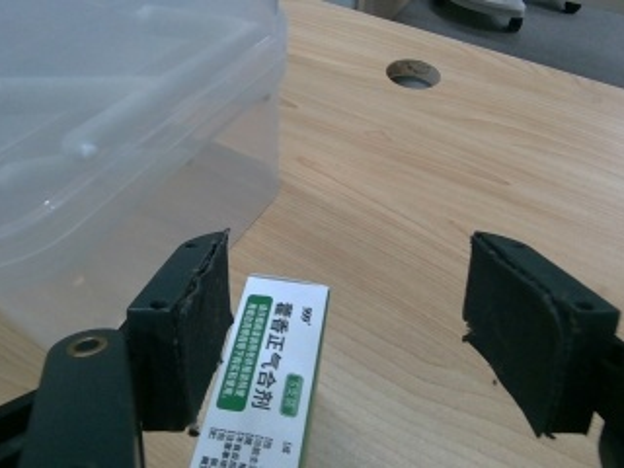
1. I'd like to know the distance between point <548, 338> and point <467, 160>.
(a) 384 mm
(b) 555 mm
(c) 266 mm
c
2. how far behind point <492, 283>, depth-wise, is point <221, 168>?
(a) 261 mm
(b) 65 mm
(c) 130 mm
(d) 522 mm
c
3. Tell me how far it is between point <67, 176> and point <492, 283>.
(a) 131 mm
(b) 23 mm
(c) 41 mm
(d) 73 mm
a
4. How far does point <504, 297> lie from the point of view of this shot?
(a) 150 mm
(b) 86 mm
b
5. Compute the depth of point <67, 176> in camera coordinates.
(a) 1095 mm
(b) 548 mm
(c) 138 mm
(d) 275 mm
c
6. Guess how far point <441, 94> is from the lens.
(a) 369 mm
(b) 59 mm
(c) 109 mm
(d) 201 mm
a
7. Between point <548, 338> and point <467, 160>, what's closest to the camera?
(a) point <467, 160>
(b) point <548, 338>
b
